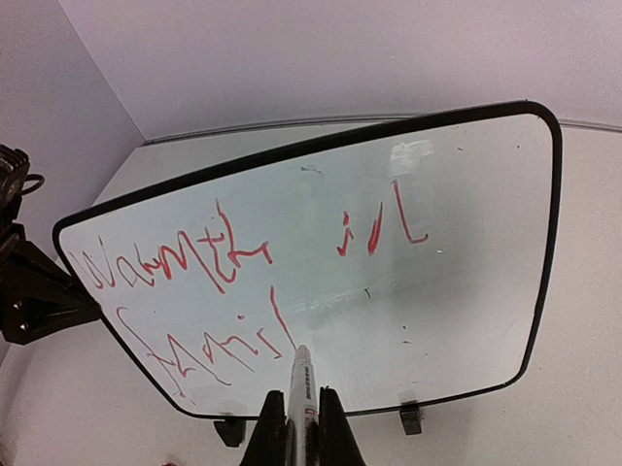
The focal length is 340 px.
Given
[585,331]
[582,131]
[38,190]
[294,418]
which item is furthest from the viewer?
[38,190]

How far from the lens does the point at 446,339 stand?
18.9 cm

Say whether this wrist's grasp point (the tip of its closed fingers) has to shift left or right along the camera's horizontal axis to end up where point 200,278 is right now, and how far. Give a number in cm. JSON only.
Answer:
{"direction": "left", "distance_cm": 6.1}

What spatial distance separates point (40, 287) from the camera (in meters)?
0.179

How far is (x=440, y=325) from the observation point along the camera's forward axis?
18.3 cm

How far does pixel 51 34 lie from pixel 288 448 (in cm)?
80.1

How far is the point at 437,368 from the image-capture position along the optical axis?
0.669 feet

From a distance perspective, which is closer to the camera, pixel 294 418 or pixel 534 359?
pixel 294 418

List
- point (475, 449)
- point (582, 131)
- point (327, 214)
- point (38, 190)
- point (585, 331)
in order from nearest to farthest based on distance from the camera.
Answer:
point (327, 214) < point (475, 449) < point (585, 331) < point (582, 131) < point (38, 190)

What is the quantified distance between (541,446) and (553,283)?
0.154 meters

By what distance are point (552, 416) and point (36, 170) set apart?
843 mm

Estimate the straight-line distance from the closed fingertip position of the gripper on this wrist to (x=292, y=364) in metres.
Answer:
0.125

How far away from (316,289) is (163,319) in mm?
107

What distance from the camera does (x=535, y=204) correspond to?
138 mm

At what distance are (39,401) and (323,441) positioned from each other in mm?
520

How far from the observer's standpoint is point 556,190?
0.435 feet

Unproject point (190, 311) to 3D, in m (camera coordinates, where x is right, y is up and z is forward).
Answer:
(-0.071, -0.048, 0.197)

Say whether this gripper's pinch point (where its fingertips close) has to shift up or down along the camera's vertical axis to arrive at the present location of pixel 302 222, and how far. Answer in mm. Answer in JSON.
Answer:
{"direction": "up", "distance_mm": 57}

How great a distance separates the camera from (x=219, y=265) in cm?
17.6

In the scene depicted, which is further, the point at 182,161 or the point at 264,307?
the point at 182,161

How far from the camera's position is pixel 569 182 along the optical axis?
32.3cm

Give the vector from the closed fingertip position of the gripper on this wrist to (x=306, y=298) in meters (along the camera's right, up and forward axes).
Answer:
(-0.001, 0.016, 0.087)

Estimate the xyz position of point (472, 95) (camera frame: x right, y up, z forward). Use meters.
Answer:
(0.265, 0.218, 0.450)

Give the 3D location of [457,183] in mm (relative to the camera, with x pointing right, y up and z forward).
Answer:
(69, 23, 139)

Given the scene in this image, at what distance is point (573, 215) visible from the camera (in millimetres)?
296

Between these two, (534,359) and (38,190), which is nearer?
(534,359)

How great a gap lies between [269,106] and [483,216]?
525 millimetres
